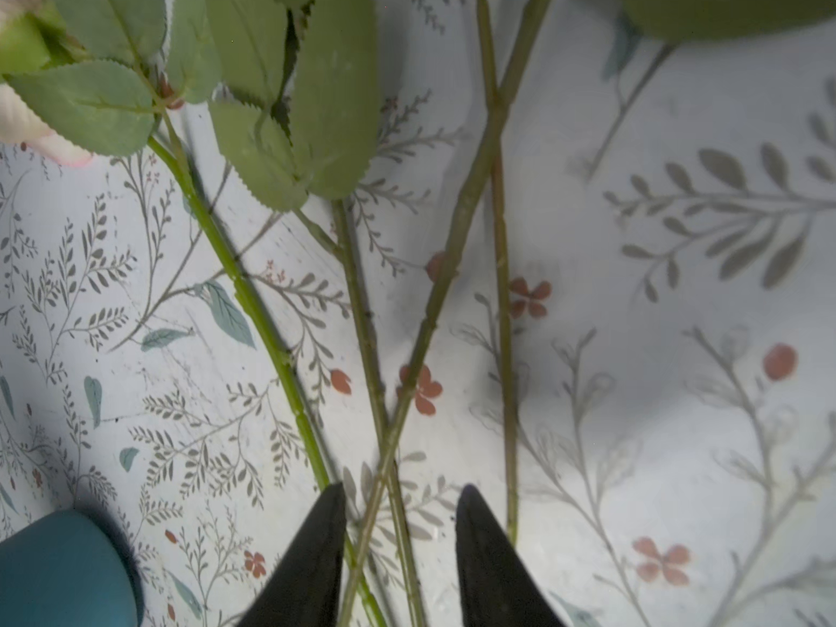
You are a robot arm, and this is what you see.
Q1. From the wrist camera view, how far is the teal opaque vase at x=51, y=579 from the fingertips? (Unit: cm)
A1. 22.8 cm

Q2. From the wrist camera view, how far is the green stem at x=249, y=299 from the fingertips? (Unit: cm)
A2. 9.5 cm

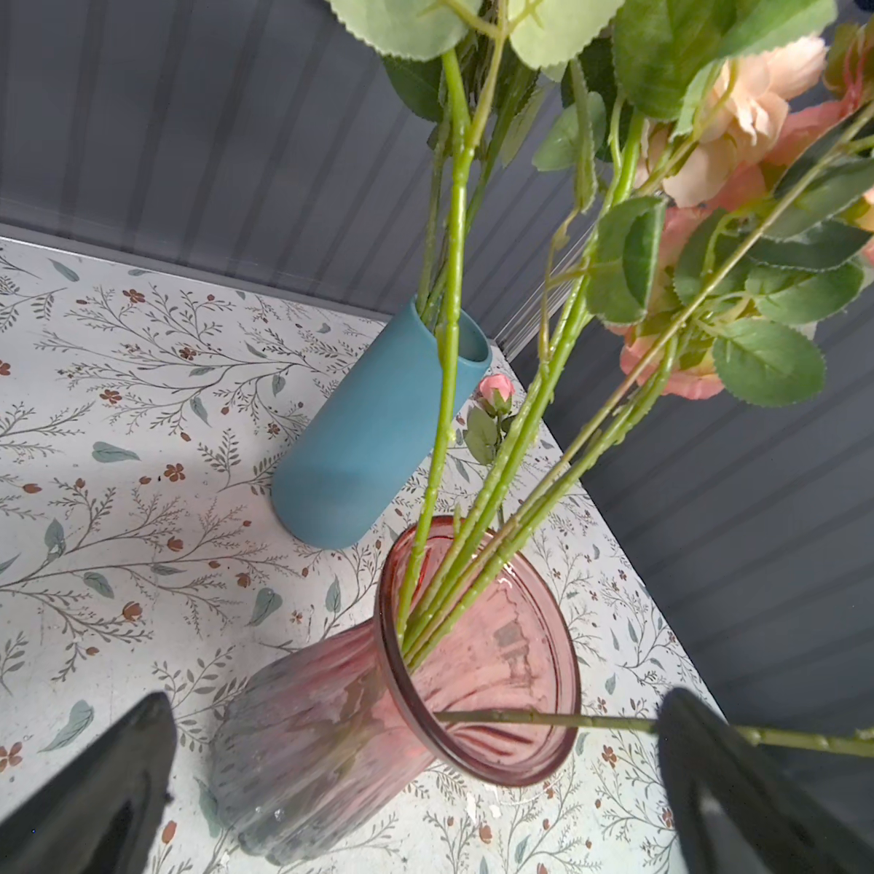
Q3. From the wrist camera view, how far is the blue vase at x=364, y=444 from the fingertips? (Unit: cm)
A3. 26.9 cm

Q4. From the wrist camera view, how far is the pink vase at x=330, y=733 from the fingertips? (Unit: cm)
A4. 15.7 cm

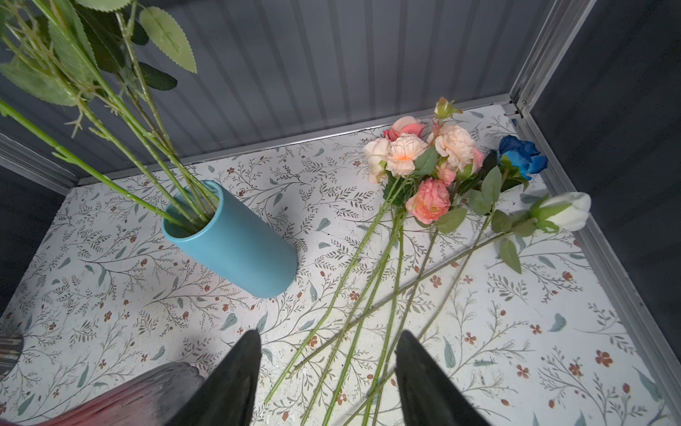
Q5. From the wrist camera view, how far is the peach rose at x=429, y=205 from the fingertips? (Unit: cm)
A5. 32.1 cm

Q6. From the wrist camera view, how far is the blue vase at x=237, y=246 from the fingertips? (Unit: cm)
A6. 20.3 cm

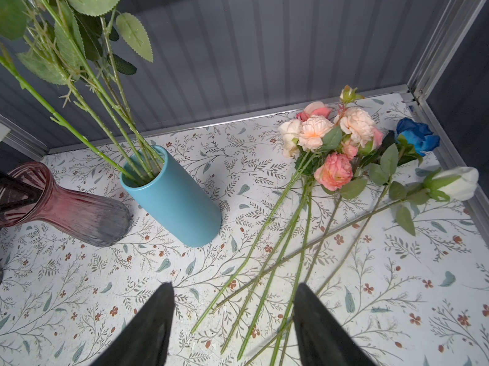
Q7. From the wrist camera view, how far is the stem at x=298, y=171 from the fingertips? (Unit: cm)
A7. 36.0 cm

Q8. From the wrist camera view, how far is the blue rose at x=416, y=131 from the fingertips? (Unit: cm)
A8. 44.7 cm

